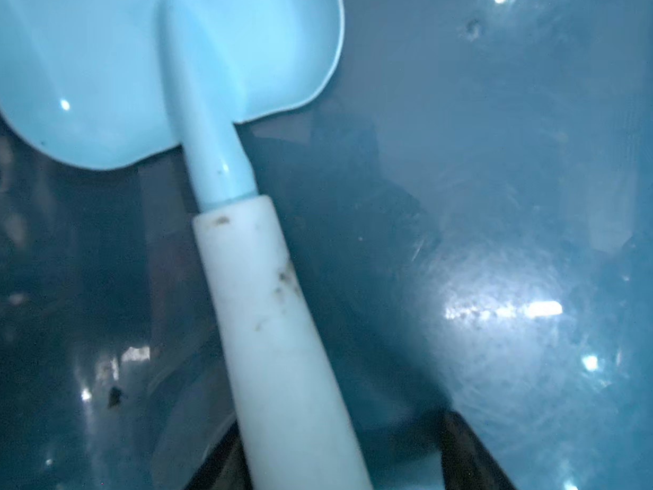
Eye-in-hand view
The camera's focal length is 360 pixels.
tool tip to the handle at (305, 459): 3.0 cm
